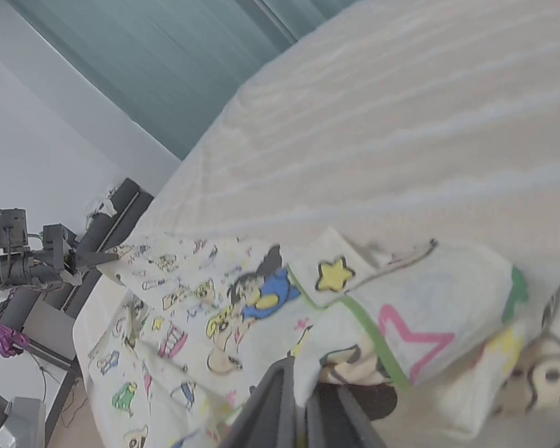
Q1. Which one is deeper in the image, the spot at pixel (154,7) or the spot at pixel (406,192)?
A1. The spot at pixel (154,7).

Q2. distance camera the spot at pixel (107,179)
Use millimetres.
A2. 2189 millimeters.

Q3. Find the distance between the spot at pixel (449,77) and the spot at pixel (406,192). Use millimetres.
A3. 152 millimeters.

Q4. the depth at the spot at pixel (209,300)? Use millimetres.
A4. 259 millimeters.

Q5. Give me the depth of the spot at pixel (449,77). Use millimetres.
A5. 235 millimeters.

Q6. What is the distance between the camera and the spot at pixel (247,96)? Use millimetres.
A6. 1041 millimeters.

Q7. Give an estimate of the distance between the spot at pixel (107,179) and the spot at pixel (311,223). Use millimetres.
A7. 2475 millimeters.

